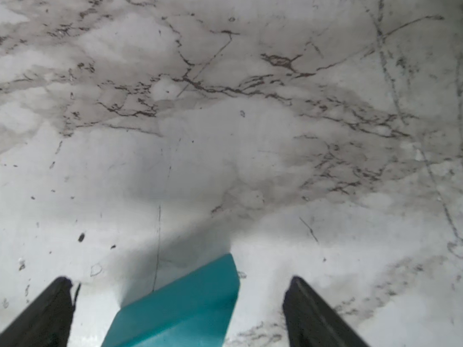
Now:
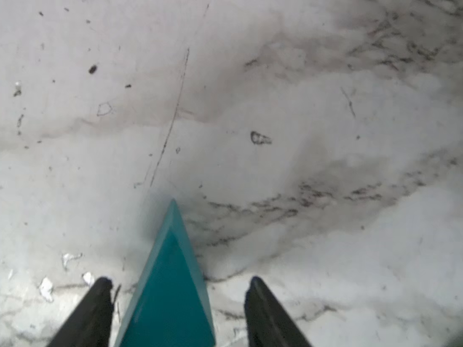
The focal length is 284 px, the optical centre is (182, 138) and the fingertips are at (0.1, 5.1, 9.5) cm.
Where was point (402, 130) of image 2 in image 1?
[364, 247]
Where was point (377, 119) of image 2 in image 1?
[338, 240]
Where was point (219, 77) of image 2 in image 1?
[190, 226]
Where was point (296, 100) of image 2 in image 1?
[261, 235]
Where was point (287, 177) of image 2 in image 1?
[266, 306]
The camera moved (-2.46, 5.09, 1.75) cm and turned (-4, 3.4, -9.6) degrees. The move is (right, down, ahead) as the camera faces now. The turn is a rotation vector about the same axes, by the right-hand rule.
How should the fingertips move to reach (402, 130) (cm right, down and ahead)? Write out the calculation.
Same point in image 1: (364, 247)
Lens distortion: small
With the camera's turn undone = (364, 247) rotated by (4, -3.4, 9.6) degrees = (319, 247)
Shift in y = 247 - 130 = 117 px
Pixels from centre = 247 - 138 = 109 px
Depth = (focal length * move down - pixels from centre * move ahead) / shift = (284 * 5.09 - 109 * 1.75) / 117 = (1445.56 - 190.75) / 117 = 1254.81 / 117 = 10.7 cm
Right of the camera = (x - centre x) * depth / focal length = (402 - 182) * 10.7 / 284 = 8.3 cm
Down from the camera = (y - centre y) * depth / focal length = (130 - 138) * 10.7 / 284 = -0.3 cm
From the fingertips = (right, down, depth) - fingertips = (8.3, -0.3, 10.7) - (0.1, 5.1, 9.5) = (8.2, -5.4, 1.2) cm
Is that point where the fingertips would close? no
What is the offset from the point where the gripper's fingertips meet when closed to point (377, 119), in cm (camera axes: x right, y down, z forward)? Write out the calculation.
Same point in image 1: (338, 240)
Lens distortion: small
With the camera's turn undone = (338, 240) rotated by (4, -3.4, 9.6) degrees = (297, 237)
Shift in y = 237 - 119 = 118 px
Pixels from centre = 237 - 138 = 99 px
Depth = (focal length * move down - pixels from centre * move ahead) / shift = (284 * 5.09 - 99 * 1.75) / 118 = (1445.56 - 173.25) / 118 = 1272.31 / 118 = 10.8 cm
Right of the camera = (x - centre x) * depth / focal length = (377 - 182) * 10.8 / 284 = 7.4 cm
Down from the camera = (y - centre y) * depth / focal length = (119 - 138) * 10.8 / 284 = -0.7 cm
From the fingertips = (right, down, depth) - fingertips = (7.4, -0.7, 10.8) - (0.1, 5.1, 9.5) = (7.3, -5.8, 1.3) cm
Is that point where the fingertips would close? no
